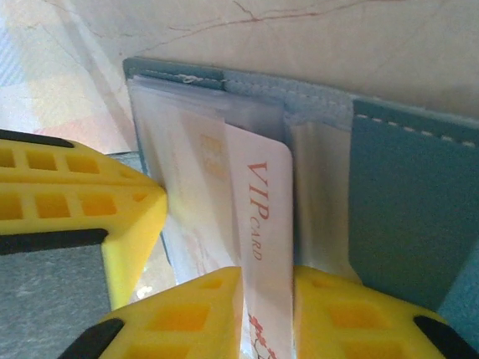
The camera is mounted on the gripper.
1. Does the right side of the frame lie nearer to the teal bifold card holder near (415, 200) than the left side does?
Yes
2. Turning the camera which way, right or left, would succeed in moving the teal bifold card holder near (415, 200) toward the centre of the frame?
Right
